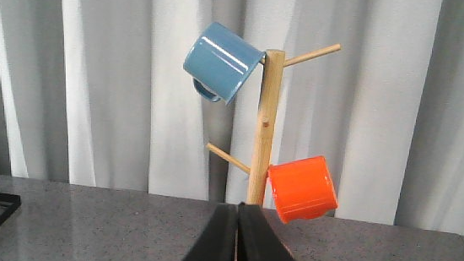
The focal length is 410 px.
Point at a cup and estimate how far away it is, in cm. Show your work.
Pixel: (219, 62)
Edges: (193, 46), (243, 81)
Span in the image = √((243 - 193)² + (81 - 46)²) = 61 px
Physical span ≈ 6.6 cm
Depth = focal length × physical span / span in the image = 410 × 6.6 / 61 = 44.4 cm
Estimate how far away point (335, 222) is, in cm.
67.8
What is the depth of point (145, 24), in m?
0.64
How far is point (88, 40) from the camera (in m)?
0.61
